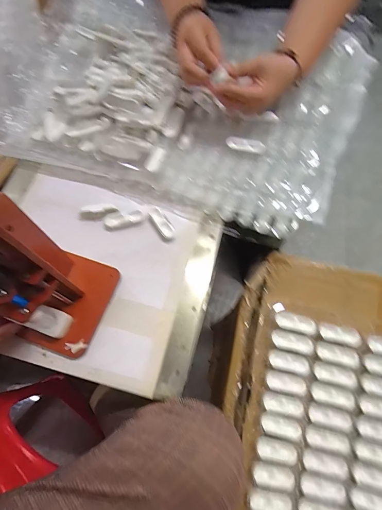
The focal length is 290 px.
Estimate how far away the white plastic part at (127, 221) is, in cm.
49.4
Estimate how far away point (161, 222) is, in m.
0.482
